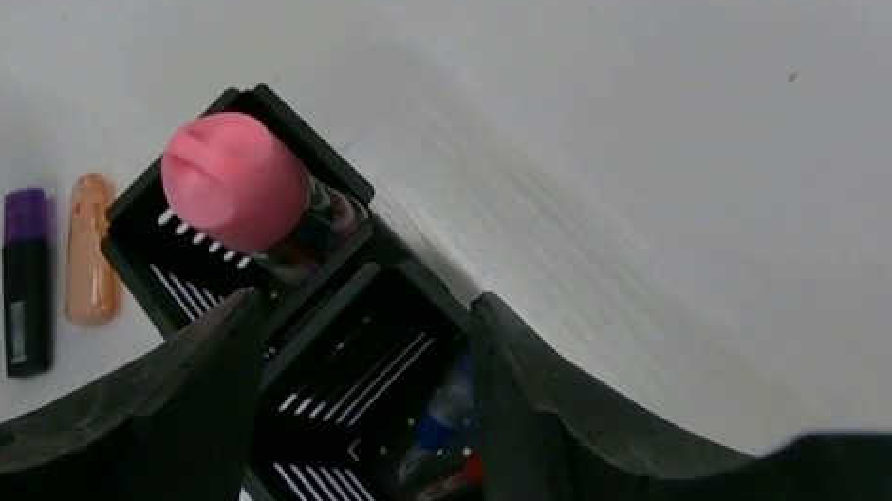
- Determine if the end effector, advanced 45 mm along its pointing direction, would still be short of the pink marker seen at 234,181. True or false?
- True.
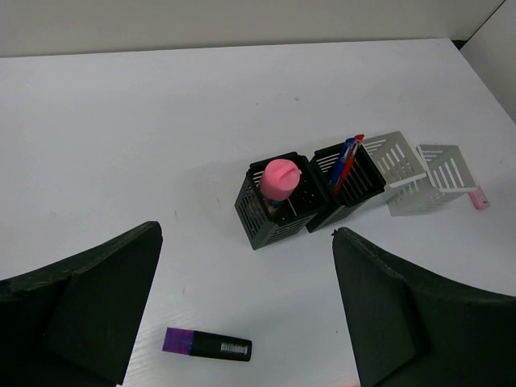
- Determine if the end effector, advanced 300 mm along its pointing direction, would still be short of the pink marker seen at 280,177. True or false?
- False.
